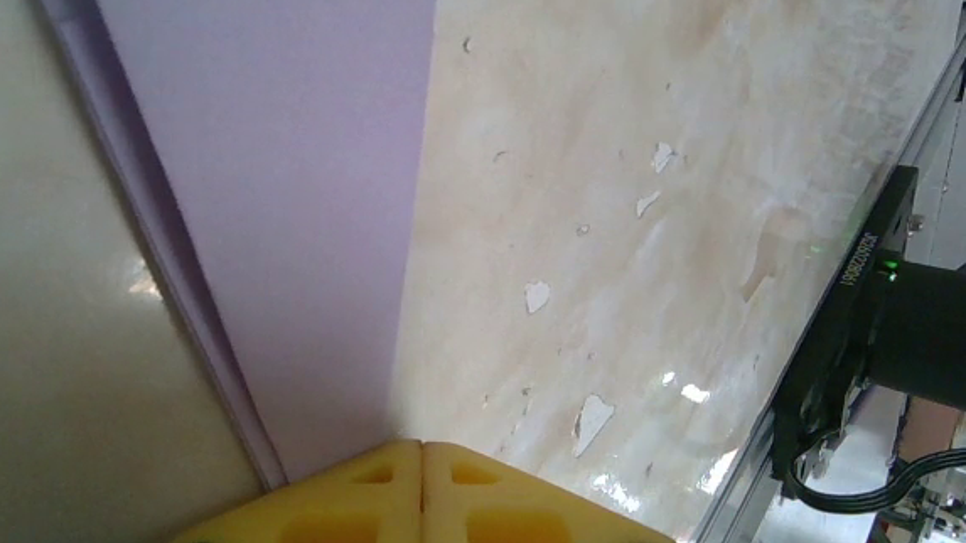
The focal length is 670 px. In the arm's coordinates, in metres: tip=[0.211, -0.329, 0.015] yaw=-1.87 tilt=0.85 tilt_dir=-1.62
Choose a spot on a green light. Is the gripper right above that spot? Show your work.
Green light: at (890, 265)
Spot straight below the gripper: (408, 470)
Gap right in the picture ≈ 0.309 m
Gap up in the picture ≈ -0.038 m, after correcting for the viewing angle (in raw pixels, the point is above the landing spot)
Picture right, in the arm's axes = (cos(yaw), sin(yaw)) = (cos(-1.87), sin(-1.87)) = (-0.295, -0.956)
Picture up, in the arm's axes = (-sin(yaw), cos(yaw)) = (0.956, -0.295)
Move = gap right × picture right + gap up × picture up = 0.309 × (-0.295, -0.956) + (-0.038) × (0.956, -0.295) = (-0.127, -0.284) m
New position = tip + move = (0.211, -0.329) + (-0.127, -0.284) = (0.084, -0.613) m
Distance to move = √((-0.127)² + (-0.284)²) = 0.311 m
Lined up (within 0.02 m)? 0.311 ≥ 0.02, so no
